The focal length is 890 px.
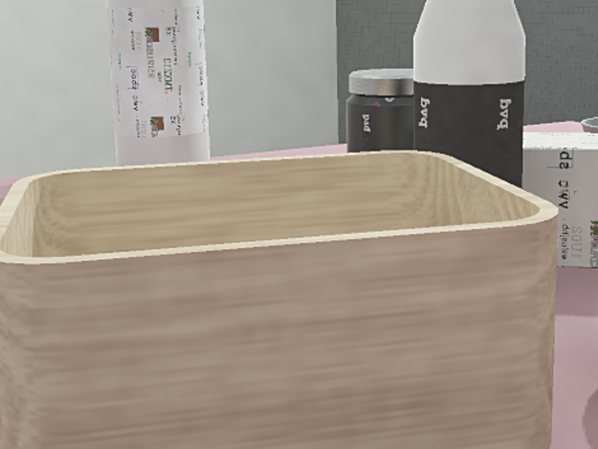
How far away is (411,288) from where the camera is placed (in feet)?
0.943

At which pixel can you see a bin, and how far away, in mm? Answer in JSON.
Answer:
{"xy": [262, 331], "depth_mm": 281}

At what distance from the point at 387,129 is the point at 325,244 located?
324 millimetres

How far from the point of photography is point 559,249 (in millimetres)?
524

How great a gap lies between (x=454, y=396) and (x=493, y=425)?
19mm

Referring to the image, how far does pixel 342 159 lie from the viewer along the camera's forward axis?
425mm

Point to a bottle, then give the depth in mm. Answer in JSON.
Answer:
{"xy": [471, 33], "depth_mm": 445}

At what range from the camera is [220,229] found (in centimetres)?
42.2

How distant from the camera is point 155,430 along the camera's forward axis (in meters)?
0.282

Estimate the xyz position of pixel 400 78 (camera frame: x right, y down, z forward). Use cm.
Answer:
(6.7, -9.7, 58.4)

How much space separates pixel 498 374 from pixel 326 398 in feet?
0.196

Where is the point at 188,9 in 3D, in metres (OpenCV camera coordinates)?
(-0.099, -0.193, 0.787)

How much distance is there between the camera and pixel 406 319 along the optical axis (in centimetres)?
29.0

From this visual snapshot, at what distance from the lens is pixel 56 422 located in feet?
0.904

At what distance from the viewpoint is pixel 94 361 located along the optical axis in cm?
27.3
